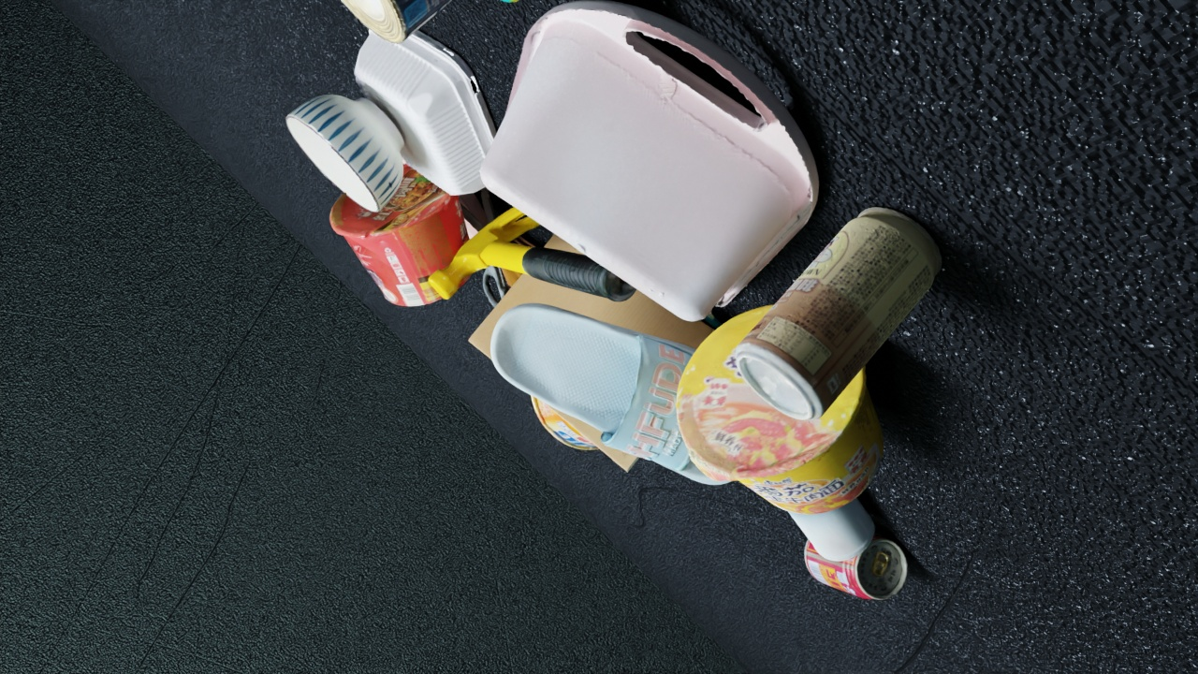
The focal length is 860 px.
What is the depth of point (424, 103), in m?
0.78
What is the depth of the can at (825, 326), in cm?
47.2
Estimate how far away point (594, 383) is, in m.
0.68
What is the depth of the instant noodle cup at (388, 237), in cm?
91.7
